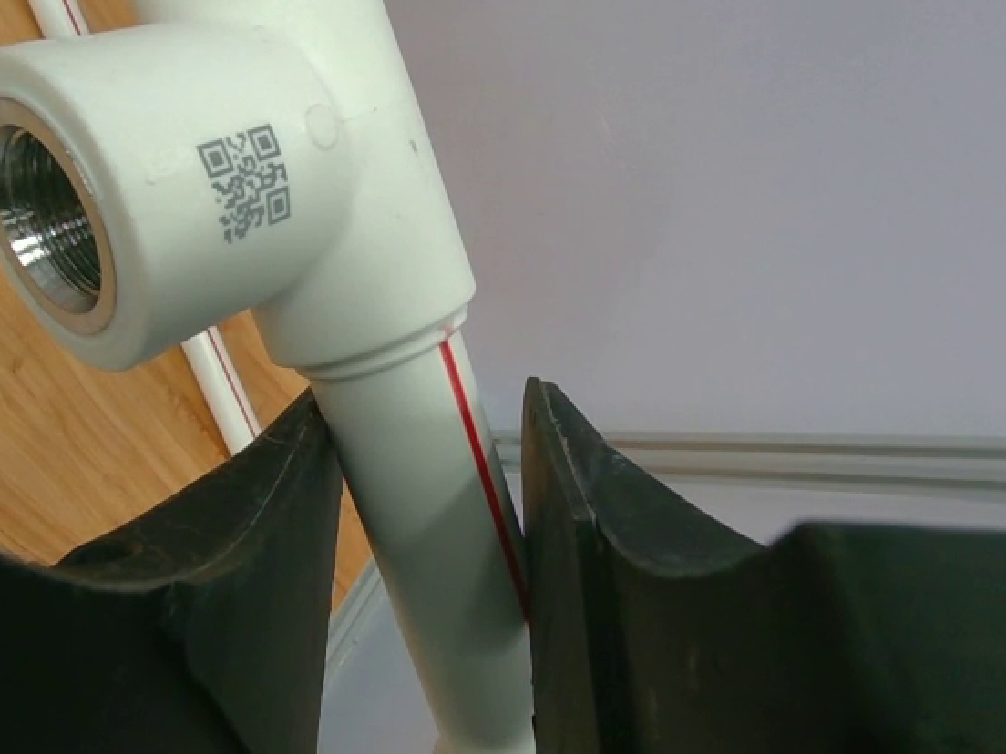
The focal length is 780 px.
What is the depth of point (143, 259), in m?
0.085
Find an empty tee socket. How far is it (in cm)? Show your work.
Location: (57, 217)
Edges: (1, 127), (83, 312)
Size in pixels = √((83 - 1)² + (312 - 127)²) = 202 px
True size ≈ 2.4 cm
Depth = focal length × true size / size in pixels = 780 × 2.4 / 202 = 9.3 cm
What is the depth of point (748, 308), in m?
0.540
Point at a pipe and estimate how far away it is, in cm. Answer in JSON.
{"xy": [427, 499], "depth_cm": 12.3}
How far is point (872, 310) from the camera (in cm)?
49.6
